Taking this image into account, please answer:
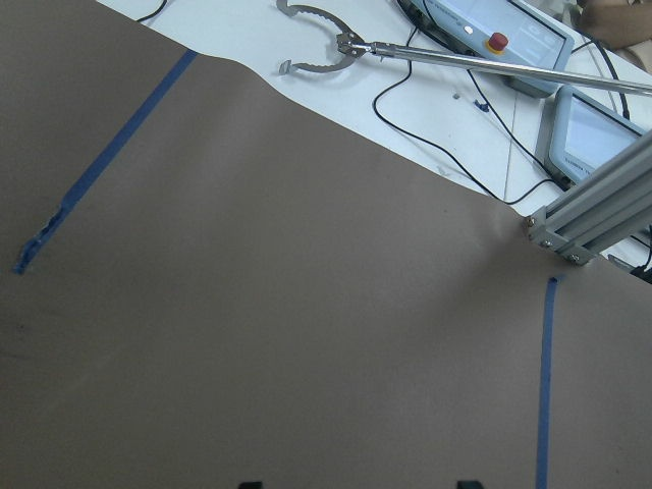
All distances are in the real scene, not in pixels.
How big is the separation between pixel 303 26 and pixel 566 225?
0.458 meters

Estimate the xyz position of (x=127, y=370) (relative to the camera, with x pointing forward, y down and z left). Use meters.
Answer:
(0.295, 0.077, 0.124)

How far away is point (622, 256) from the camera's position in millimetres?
649

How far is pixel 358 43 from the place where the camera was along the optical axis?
2.169 feet

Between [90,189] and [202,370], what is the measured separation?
6.09 inches

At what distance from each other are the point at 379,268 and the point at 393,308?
3.6cm

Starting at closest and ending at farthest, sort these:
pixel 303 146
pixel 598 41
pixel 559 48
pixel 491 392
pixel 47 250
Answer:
1. pixel 47 250
2. pixel 491 392
3. pixel 303 146
4. pixel 559 48
5. pixel 598 41

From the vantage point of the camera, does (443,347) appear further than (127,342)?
Yes

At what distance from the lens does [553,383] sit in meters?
0.405

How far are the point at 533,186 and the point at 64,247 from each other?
602 millimetres

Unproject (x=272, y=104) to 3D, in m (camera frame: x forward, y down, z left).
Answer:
(0.443, -0.134, 0.050)

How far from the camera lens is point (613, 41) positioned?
1.044m

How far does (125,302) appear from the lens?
0.315 meters

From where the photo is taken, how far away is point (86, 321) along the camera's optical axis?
0.301m

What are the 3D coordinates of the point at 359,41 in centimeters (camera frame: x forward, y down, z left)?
(66.4, -28.9, -4.6)

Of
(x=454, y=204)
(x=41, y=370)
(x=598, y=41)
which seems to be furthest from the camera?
(x=598, y=41)

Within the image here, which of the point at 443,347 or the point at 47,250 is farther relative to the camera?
the point at 443,347

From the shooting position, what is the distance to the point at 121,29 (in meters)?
0.424

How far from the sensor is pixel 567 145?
2.352 ft

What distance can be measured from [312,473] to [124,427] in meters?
0.119

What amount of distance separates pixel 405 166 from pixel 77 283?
1.000ft

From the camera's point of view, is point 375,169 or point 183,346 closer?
point 183,346

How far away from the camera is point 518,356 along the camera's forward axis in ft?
1.328
